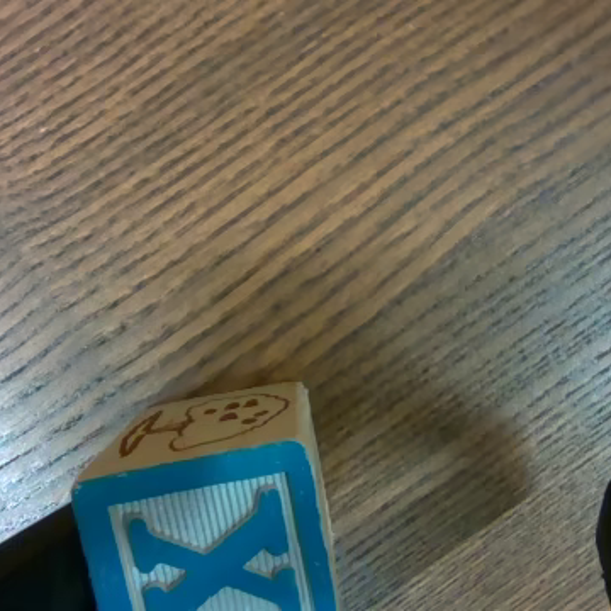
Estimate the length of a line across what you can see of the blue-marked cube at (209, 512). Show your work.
Physical span ~ 3.0 cm
Endpoints: (79, 534), (322, 494)
Span in the image = sqrt((322 - 79)**2 + (534 - 494)**2) = 246 px
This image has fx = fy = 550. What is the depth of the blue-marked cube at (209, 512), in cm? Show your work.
Distance from the camera = focal length * physical span / span in the image = 550 * 3.0 / 246 = 6.7 cm
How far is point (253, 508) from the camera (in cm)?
6.9
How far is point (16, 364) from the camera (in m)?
0.093
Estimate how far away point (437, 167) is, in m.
0.098
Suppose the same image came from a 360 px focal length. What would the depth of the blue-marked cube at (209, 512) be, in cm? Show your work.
Distance from the camera = focal length * physical span / span in the image = 360 * 3.0 / 246 = 4.4 cm
